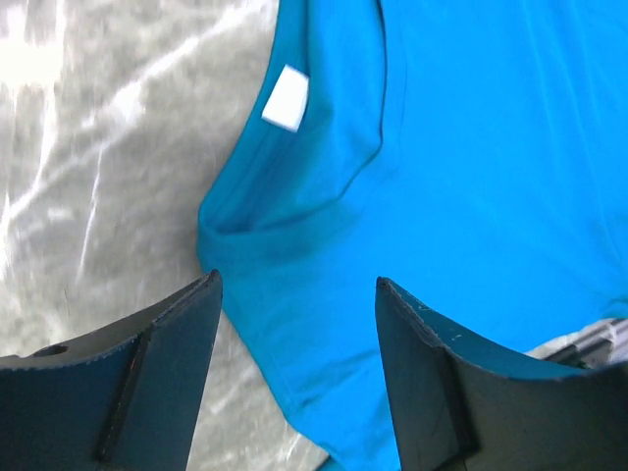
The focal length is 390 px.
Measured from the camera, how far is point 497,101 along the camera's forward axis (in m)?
0.28

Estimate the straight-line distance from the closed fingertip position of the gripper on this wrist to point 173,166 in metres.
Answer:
0.08

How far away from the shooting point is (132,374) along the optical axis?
7.8 centimetres

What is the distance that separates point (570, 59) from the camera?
318mm

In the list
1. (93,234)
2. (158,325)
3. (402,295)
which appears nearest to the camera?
(158,325)

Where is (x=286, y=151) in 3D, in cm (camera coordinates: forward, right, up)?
(20.1, -1.4, 4.5)

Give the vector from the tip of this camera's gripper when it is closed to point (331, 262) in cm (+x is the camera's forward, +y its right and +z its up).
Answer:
(9.1, 1.7, 0.2)

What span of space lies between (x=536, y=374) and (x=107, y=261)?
174 mm

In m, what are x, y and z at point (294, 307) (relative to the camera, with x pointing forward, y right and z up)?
(0.234, -0.011, -0.042)

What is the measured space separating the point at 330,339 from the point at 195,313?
0.15 m

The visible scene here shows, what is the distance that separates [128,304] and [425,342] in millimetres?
152

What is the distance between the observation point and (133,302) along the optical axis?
0.609 ft

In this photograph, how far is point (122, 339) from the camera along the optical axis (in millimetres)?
83

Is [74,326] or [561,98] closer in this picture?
[74,326]

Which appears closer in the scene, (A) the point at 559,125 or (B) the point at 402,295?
(B) the point at 402,295

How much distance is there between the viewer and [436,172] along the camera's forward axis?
10.58 inches

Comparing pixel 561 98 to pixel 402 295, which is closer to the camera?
pixel 402 295

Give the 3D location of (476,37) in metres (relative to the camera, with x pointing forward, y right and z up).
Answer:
(0.256, 0.110, 0.135)

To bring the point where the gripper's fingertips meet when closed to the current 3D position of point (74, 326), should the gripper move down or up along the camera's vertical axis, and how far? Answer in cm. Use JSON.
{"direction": "down", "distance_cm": 2.3}

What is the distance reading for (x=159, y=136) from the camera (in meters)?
0.17

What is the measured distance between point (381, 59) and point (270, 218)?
112 mm

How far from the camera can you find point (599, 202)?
16.16 inches

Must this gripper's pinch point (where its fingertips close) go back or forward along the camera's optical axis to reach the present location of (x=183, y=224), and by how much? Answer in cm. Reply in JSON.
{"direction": "forward", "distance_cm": 3.9}

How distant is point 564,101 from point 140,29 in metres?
0.34

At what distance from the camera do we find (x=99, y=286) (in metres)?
0.18

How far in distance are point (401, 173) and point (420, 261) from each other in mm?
71

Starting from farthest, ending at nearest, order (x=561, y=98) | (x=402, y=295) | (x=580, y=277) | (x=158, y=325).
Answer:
(x=580, y=277)
(x=561, y=98)
(x=402, y=295)
(x=158, y=325)
